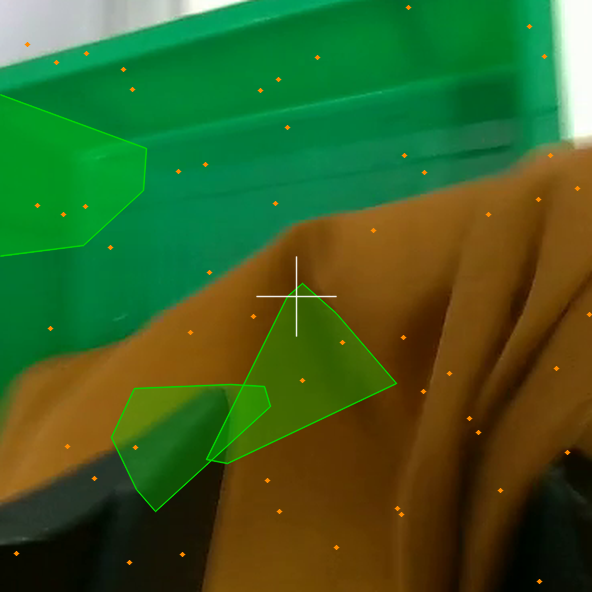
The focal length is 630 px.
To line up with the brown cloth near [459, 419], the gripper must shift right.
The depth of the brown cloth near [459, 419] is 4 inches.
